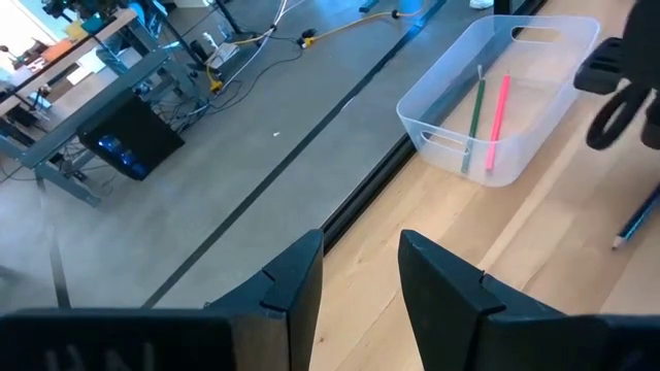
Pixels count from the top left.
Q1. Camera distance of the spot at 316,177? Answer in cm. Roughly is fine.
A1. It's about 185 cm away.

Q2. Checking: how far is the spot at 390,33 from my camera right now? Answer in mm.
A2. 2481 mm, roughly.

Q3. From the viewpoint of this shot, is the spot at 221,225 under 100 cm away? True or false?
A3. False

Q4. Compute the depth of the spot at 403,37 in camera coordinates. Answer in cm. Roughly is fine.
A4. Depth: 236 cm.

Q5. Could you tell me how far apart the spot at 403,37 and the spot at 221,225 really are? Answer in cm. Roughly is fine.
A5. 178 cm

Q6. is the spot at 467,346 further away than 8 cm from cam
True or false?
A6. False

